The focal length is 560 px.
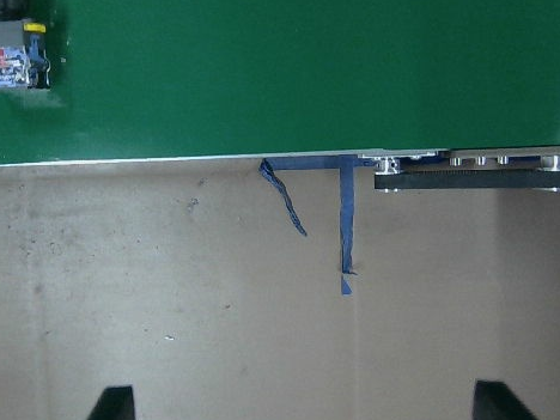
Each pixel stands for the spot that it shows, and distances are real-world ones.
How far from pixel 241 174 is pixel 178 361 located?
0.157 meters

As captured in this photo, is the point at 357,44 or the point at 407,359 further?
the point at 407,359

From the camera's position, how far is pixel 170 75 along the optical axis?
0.346 meters

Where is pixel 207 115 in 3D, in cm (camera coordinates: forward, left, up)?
(34.8, 4.6, 6.0)

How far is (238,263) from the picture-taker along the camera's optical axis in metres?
0.432

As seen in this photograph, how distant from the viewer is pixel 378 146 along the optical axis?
13.67 inches

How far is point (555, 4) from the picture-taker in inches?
13.26

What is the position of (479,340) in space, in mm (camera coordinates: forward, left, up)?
(433, -152, -99)

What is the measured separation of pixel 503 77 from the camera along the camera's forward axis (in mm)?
342

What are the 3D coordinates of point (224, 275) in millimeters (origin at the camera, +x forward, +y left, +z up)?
(433, 43, -51)

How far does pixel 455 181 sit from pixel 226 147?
14.8 cm

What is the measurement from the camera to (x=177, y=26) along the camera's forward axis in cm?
34.3

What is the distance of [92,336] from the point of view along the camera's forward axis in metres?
0.441

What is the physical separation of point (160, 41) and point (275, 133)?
9.2 cm

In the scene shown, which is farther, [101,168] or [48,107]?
[101,168]

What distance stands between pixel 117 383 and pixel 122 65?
9.94 inches

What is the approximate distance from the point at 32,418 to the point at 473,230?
0.380 m

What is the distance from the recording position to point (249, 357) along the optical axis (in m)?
0.439

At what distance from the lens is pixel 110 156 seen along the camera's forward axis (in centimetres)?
35.2

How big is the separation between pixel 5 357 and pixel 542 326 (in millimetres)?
422

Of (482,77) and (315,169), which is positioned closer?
(482,77)
